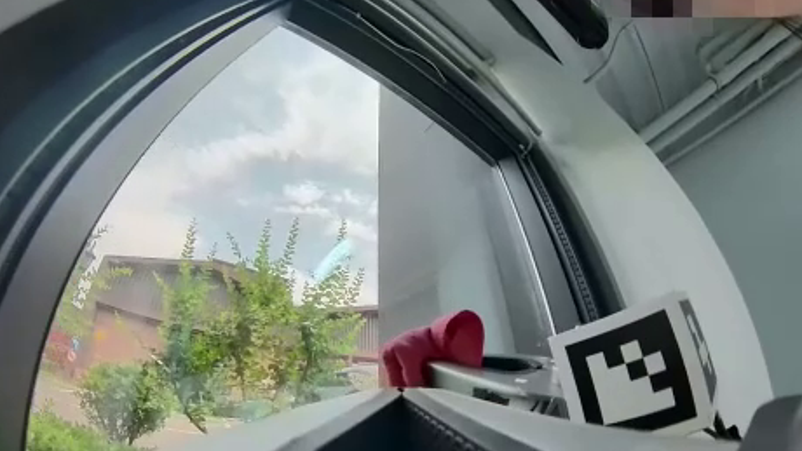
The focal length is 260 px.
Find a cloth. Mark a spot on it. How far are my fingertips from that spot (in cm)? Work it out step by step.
Where the fingertips would meet: at (414, 376), depth ≈ 11.0 cm
Cloth: at (454, 338), depth ≈ 21.6 cm
Forward = object depth - fingertip depth = 21.6 - 11.0 = 10.6 cm
Right of the fingertips ≈ 4.1 cm
Down from the fingertips ≈ 1.8 cm
Total distance = √(forward² + right² + down²) = √(10.6² + 4.1² + 1.8²) = 11.5 cm
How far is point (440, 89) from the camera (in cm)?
52.5
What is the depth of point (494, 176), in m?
0.764
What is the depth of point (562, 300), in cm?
46.8
